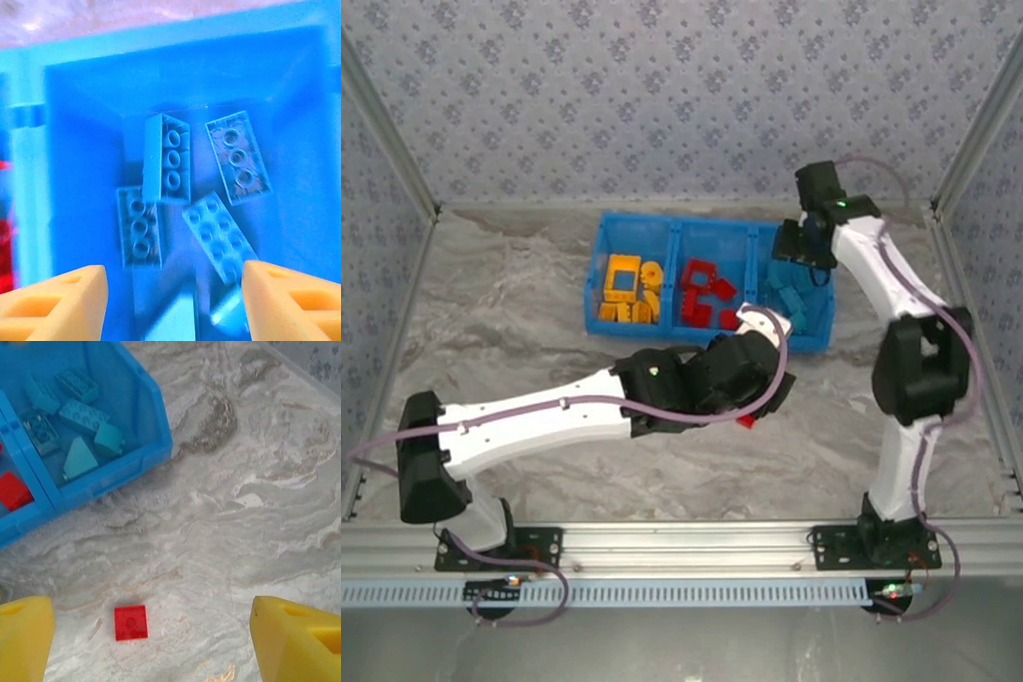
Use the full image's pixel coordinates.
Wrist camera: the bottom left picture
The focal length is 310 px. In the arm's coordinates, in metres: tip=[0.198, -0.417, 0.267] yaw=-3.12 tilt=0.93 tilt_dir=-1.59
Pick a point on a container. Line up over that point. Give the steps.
Container: at (152, 427)
Where the gripper would land: (138, 645)
Offset right in the image ≈ 0.010 m
Offset up in the image ≈ 0.228 m
Image right, in the arm's axes = (cos(yaw), sin(yaw)) = (cos(-3.12), sin(-3.12)) = (-1.000, -0.022)
Image up, in the arm's axes = (-sin(yaw), cos(yaw)) = (0.022, -1.000)
Move = offset right × image right + offset up × image up = 0.010 × (-1.000, -0.022) + 0.228 × (0.022, -1.000) = (-0.005, -0.228) m
Target = tip + move = (0.198, -0.417) + (-0.005, -0.228) = (0.193, -0.645) m
Distance to move = √((-0.005)² + (-0.228)²) = 0.228 m
Lined up already (within 0.02 m)? 0.228 ≥ 0.02, so no
